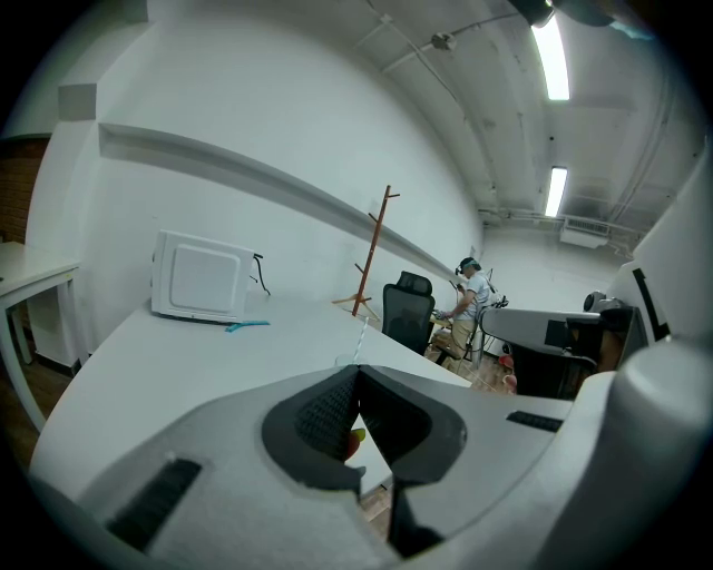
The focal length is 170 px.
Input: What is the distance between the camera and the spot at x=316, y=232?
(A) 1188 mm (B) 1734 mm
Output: A
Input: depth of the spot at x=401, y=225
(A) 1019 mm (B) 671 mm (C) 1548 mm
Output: C
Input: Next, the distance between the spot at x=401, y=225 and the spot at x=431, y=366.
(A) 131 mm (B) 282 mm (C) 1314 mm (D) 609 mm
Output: C
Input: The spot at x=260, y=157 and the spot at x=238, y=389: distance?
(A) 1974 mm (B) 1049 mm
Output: B
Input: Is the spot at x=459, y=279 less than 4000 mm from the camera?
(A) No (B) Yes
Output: B
